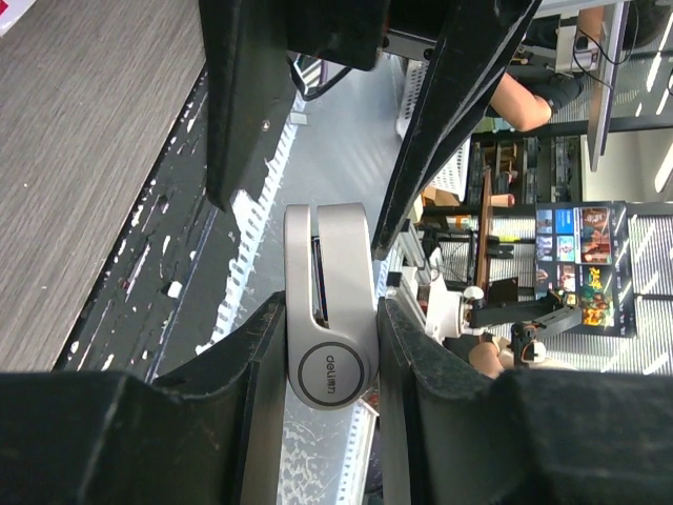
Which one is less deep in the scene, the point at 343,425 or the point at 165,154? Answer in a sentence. For the point at 343,425 versus the point at 165,154, closer to the camera is the point at 165,154.
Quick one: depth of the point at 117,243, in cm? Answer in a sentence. In camera coordinates, the point at 117,243 has a depth of 25.3 cm.
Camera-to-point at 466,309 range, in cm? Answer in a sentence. The distance from the camera to the point at 466,309 is 101.5 cm.
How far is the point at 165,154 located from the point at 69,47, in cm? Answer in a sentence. The real-world distance between the point at 165,154 and the point at 69,47 is approximately 8.1 cm.
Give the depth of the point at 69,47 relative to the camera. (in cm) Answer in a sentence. The point at 69,47 appears at a camera distance of 22.3 cm.
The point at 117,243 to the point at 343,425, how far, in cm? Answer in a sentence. The point at 117,243 and the point at 343,425 are 44.1 cm apart.
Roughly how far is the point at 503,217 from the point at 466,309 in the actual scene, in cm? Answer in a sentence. distance from the point at 503,217 to the point at 466,309 is roughly 269.0 cm
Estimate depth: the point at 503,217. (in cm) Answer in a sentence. The point at 503,217 appears at a camera distance of 344.1 cm.
